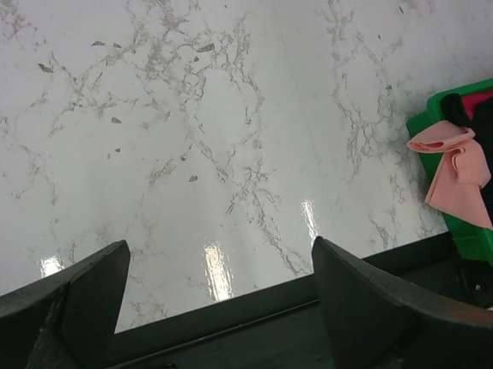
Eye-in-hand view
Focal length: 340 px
The side offset from the fingertips to the pink shirt at [459, 172] works out to 29.6 cm right.
Along the gripper's pointing direction, the pink shirt at [459, 172] lies ahead of the fingertips by 21.6 cm.
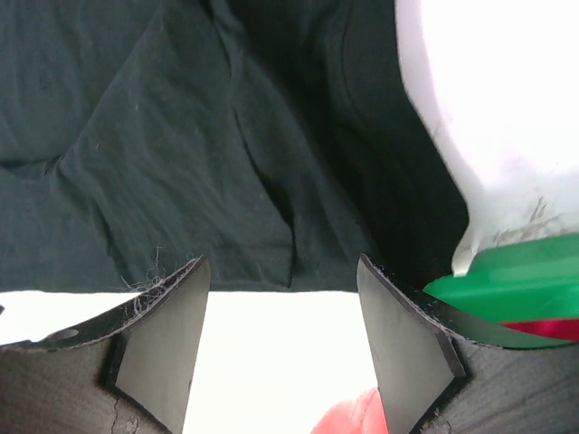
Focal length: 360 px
The side offset from the fingertips to the bin at [516, 285] works out to 7.7 cm right.
